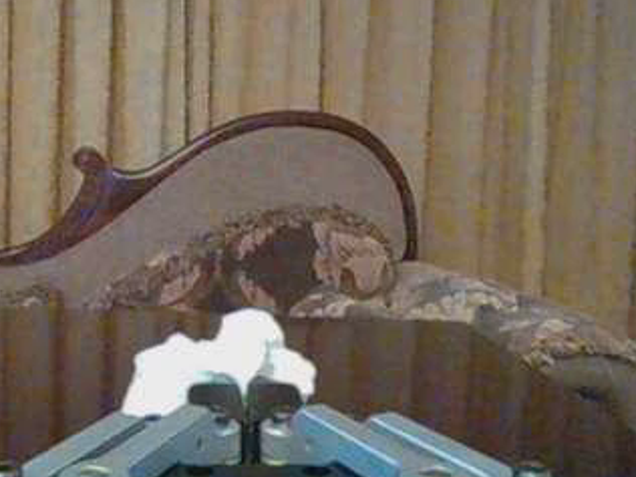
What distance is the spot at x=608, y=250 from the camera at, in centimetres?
Roughly 266.0 cm
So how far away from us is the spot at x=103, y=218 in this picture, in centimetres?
Roughly 187.6 cm
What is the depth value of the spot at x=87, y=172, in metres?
Roughly 1.866 m
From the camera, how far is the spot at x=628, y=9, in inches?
Roughly 102.1 in
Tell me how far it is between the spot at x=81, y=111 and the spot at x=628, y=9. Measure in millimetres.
Roughly 1730 mm
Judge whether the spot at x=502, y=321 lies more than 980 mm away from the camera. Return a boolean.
True
